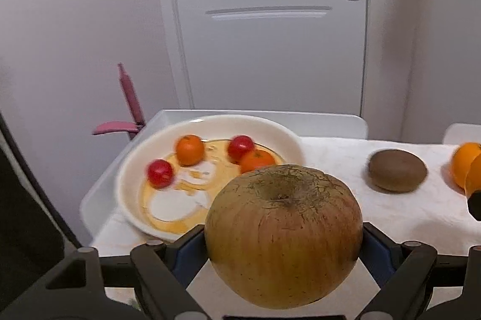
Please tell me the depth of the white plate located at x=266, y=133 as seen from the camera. About 36.9 cm from the camera.
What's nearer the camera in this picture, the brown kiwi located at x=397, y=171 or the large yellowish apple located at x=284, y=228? The large yellowish apple is nearer the lens.
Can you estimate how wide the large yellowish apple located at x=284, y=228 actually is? Close to 6.4 cm.
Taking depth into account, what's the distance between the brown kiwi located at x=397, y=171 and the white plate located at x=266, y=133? It's about 15.7 cm.
